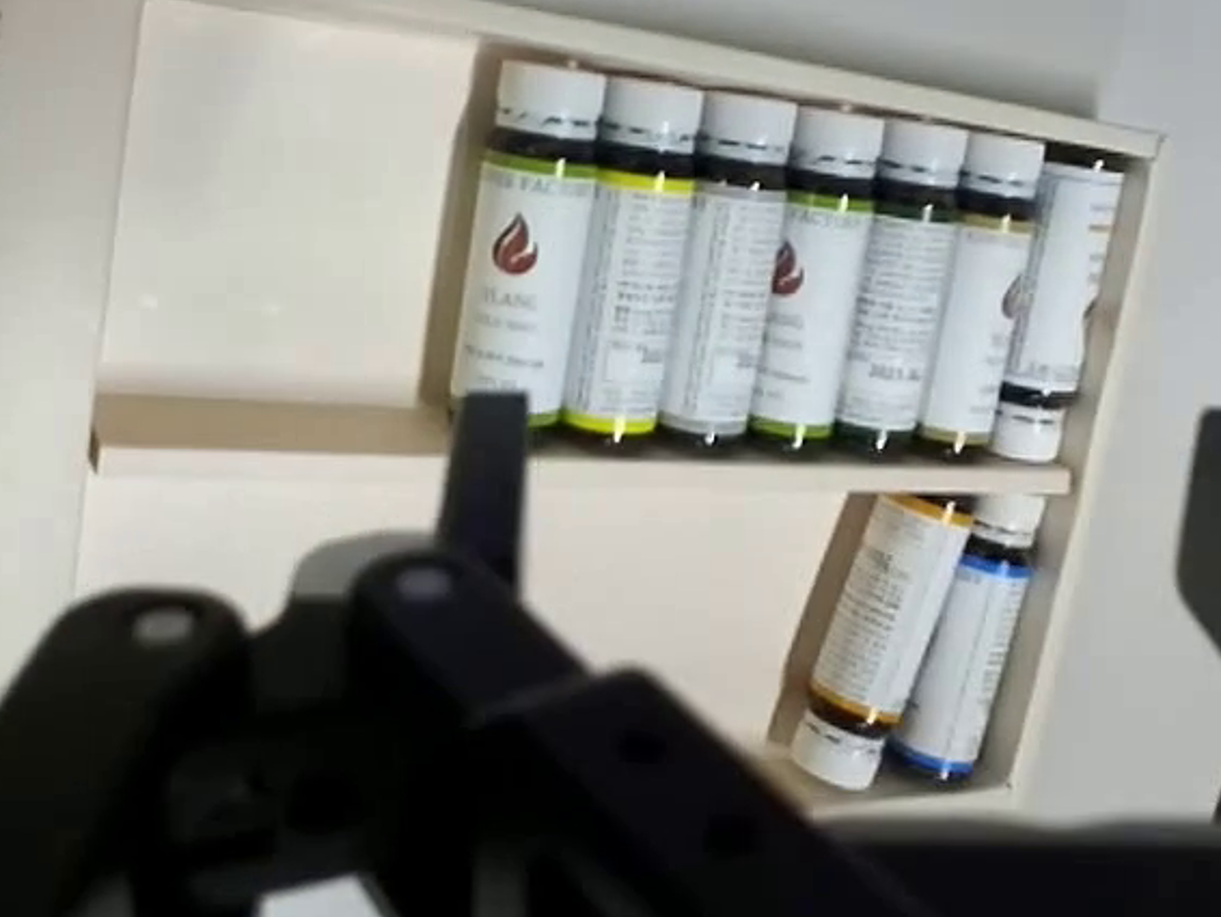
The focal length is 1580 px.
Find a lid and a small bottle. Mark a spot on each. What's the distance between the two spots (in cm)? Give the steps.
Lid: at (546, 96), depth: about 33.4 cm
Small bottle: at (749, 124), depth: about 35.2 cm
Offset across the image: about 4.5 cm
Depth offset = 35.2 - 33.4 = 1.8 cm
Distance = sqrt(offset across the image^2 + depth offset^2) = sqrt(4.5^2 + 1.8^2) = 4.8 cm
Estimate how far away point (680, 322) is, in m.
0.354
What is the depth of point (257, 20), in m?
0.313
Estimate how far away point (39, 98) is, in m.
0.290
